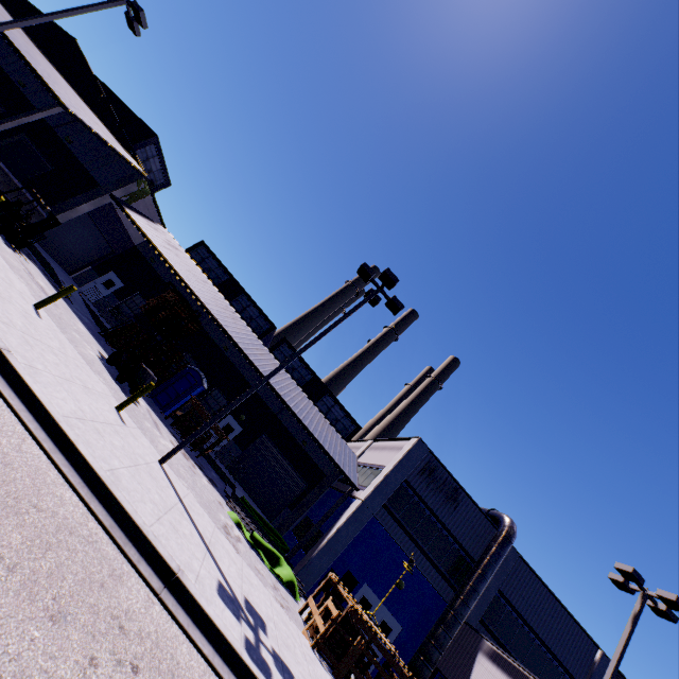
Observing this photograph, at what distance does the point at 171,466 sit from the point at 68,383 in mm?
5205

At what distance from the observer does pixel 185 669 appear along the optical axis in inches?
181

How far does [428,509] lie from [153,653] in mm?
18113

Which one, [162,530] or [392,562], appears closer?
[162,530]

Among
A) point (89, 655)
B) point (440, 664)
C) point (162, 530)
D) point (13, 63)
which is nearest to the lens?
point (89, 655)

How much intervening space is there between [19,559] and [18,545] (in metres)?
0.18

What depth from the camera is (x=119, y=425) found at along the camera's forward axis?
9.12m

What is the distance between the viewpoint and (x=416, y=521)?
765 inches

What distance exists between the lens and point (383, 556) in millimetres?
18328

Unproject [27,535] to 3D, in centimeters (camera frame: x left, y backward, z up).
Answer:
(353, -383, -221)

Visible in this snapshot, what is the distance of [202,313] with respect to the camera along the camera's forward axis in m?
26.9

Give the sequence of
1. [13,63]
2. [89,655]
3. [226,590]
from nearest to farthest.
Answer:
[89,655] → [226,590] → [13,63]

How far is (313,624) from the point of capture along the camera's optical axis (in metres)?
12.1

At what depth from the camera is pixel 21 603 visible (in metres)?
3.17

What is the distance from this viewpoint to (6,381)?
19.2 ft

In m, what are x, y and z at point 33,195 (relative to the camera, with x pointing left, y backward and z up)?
(18.31, -20.31, 8.60)

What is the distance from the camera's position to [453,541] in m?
19.5

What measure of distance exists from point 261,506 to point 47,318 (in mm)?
18861

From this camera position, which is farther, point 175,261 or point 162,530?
point 175,261

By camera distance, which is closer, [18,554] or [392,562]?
[18,554]

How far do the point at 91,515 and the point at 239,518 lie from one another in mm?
11585

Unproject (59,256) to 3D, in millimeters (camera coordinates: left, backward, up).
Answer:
(19029, -23109, 5669)

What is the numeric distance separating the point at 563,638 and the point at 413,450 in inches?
536
